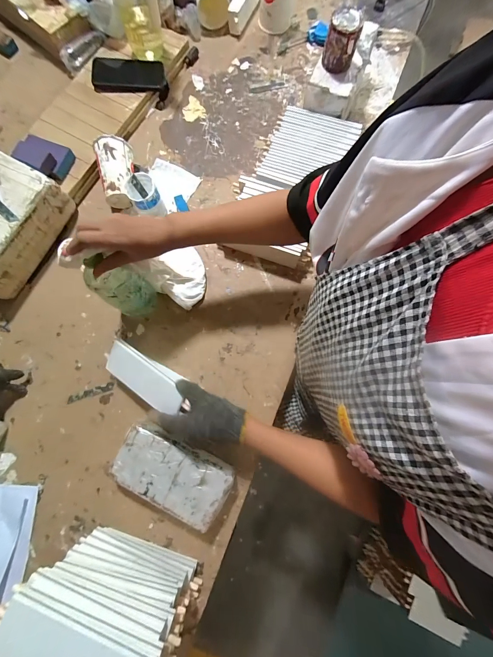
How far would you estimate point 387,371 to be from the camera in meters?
0.232

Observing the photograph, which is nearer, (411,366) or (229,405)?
(411,366)

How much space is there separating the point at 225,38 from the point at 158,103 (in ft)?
0.981

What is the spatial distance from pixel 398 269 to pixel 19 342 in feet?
2.339

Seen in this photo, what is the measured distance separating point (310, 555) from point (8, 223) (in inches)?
62.16

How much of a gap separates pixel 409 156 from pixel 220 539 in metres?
0.618

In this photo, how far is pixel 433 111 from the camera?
19.9 centimetres

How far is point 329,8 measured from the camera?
2.612 ft

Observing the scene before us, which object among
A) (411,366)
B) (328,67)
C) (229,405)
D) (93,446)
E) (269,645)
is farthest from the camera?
(269,645)

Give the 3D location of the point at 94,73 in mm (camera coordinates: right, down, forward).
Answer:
(-374, -626, 660)

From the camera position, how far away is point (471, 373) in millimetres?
173

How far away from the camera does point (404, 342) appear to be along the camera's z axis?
0.719ft

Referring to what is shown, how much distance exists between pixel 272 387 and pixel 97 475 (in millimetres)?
376

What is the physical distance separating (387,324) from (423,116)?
0.162 meters

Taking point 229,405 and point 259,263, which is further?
point 259,263

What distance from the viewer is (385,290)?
0.787 ft

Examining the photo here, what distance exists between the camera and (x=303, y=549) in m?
1.205

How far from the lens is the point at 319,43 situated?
74.9 cm

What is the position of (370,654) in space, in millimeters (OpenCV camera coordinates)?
(473, 1241, 1021)

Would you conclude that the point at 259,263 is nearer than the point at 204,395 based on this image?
No

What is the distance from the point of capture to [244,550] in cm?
115.8

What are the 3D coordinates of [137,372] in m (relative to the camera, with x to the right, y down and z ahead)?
(-0.194, 0.078, 0.477)

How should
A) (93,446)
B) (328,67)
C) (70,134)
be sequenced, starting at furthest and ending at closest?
(70,134), (328,67), (93,446)
